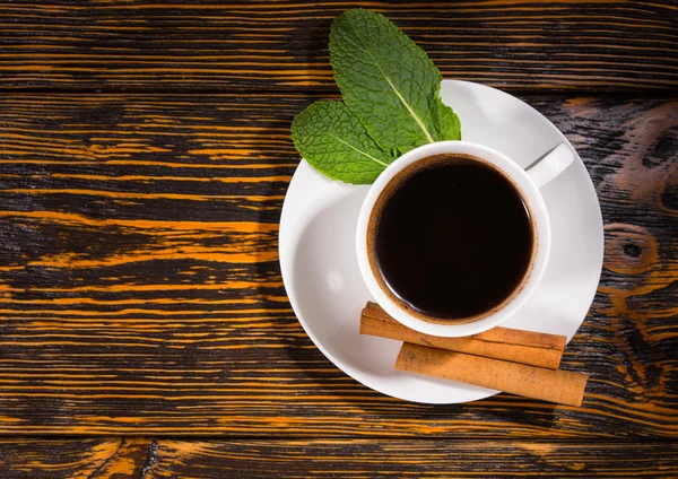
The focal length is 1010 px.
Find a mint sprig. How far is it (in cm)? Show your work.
Pixel: (373, 102)
Opposite edges: (341, 179), (400, 32)
Size in pixels = sqrt((400 - 341)**2 + (179 - 32)**2) = 158 px
Actual size ~ 6.9 cm
Distance from the camera = focal length * actual size / size in pixels = 1010 * 6.9 / 158 = 44.1 cm
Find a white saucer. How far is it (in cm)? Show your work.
Pixel: (342, 281)
Opposite edges: (293, 306), (591, 186)
Size in pixels = sqrt((591 - 293)**2 + (306 - 186)**2) = 321 px
Actual size ~ 14.2 cm
Distance from the camera = focal length * actual size / size in pixels = 1010 * 14.2 / 321 = 44.7 cm
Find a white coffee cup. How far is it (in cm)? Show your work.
Pixel: (528, 196)
Opposite edges: (381, 306), (568, 146)
Size in pixels = sqrt((568 - 381)**2 + (306 - 146)**2) = 246 px
Actual size ~ 10.2 cm
Distance from the camera = focal length * actual size / size in pixels = 1010 * 10.2 / 246 = 41.9 cm
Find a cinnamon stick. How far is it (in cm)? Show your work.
Pixel: (472, 343)
Opposite edges: (362, 323), (561, 353)
Size in pixels = sqrt((561 - 362)**2 + (353 - 323)**2) = 201 px
Actual size ~ 8.8 cm
Distance from the camera = focal length * actual size / size in pixels = 1010 * 8.8 / 201 = 44.2 cm
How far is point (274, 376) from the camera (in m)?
0.491
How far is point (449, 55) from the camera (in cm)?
48.1
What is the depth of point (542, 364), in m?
0.445
